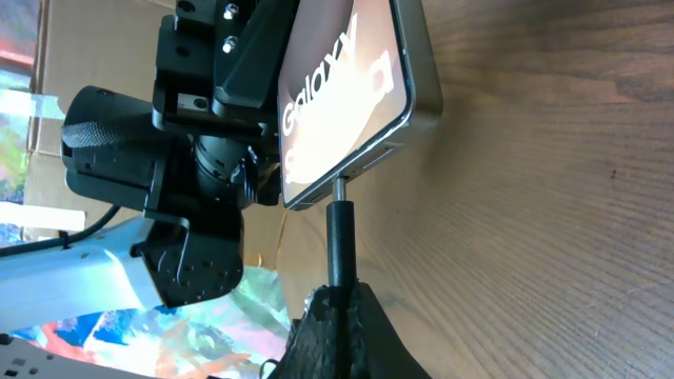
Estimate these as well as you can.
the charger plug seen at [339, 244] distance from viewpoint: 9.3 centimeters
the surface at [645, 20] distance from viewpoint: 16.7 centimeters
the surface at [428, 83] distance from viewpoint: 6.8 centimeters
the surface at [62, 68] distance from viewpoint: 77.6 centimeters
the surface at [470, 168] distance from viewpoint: 26.8 centimeters
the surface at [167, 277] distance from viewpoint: 23.5 centimeters
